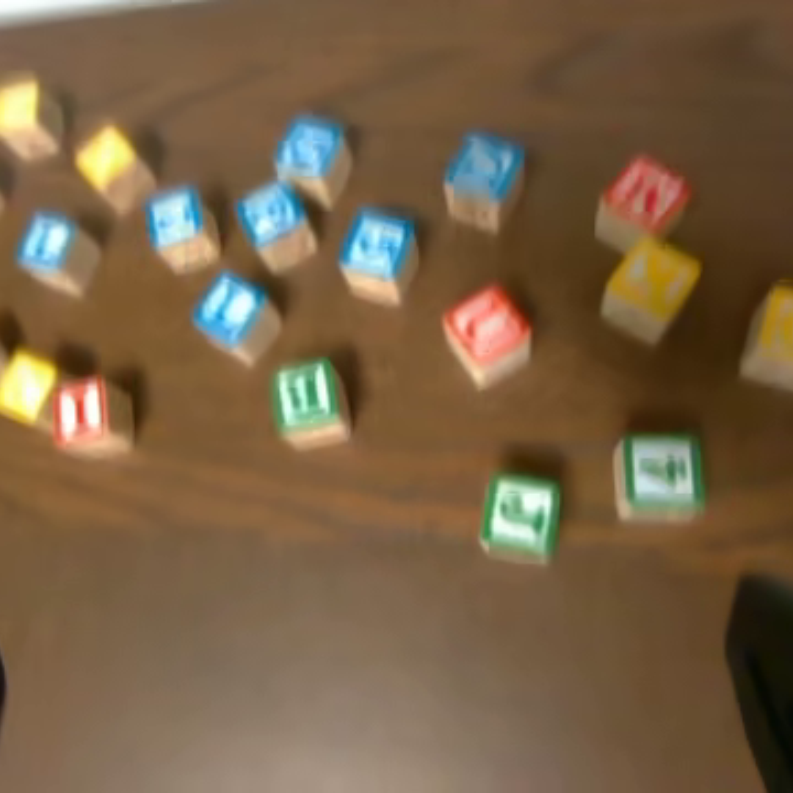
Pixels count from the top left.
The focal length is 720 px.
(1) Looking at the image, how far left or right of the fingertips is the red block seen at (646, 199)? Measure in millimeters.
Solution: Looks like 140 millimeters to the right.
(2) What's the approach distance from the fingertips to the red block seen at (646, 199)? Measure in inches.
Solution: Approx. 10.5 inches.
